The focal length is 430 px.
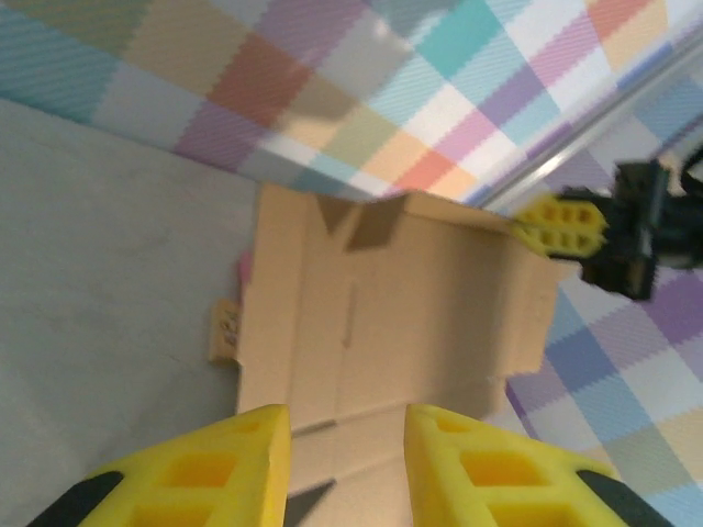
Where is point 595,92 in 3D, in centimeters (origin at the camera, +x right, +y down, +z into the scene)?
(42.6, -29.3, 72.6)

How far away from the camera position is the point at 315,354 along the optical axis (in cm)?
25.5

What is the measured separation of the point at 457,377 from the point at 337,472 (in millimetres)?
141

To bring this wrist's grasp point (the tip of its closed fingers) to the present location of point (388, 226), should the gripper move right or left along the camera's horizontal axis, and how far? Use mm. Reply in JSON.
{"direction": "right", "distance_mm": 24}

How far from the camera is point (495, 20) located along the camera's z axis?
1.698 ft

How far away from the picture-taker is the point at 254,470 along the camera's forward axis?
0.211ft

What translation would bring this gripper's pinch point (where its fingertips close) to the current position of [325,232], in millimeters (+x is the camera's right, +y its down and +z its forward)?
(-12, -54, 160)

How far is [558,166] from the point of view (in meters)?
0.819

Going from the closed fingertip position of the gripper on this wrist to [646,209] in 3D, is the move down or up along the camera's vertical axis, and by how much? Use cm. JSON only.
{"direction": "up", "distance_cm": 7.4}

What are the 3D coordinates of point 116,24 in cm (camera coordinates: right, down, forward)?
(-19.7, -20.7, 36.8)

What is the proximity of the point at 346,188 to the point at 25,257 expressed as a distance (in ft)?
1.495

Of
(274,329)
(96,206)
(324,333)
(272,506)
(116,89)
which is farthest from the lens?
(116,89)

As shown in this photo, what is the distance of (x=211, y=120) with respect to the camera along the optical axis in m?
0.483

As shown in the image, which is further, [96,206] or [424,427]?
[96,206]

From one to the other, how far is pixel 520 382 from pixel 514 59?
558 mm

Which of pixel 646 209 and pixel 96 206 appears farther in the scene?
pixel 96 206

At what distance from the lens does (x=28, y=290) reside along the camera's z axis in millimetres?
295

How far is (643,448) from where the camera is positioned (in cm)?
67.3

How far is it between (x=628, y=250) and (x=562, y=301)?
521 millimetres

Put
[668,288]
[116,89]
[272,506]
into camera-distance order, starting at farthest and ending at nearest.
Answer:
[668,288]
[116,89]
[272,506]

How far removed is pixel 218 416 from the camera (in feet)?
1.120

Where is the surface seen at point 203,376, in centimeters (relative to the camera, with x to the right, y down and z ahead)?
(-11.6, 9.1, 35.4)

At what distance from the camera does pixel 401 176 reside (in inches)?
28.12

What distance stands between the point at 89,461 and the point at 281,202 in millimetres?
199

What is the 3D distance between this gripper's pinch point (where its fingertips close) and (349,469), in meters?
0.220

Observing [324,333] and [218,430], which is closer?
[218,430]

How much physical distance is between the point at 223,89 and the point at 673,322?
0.735m
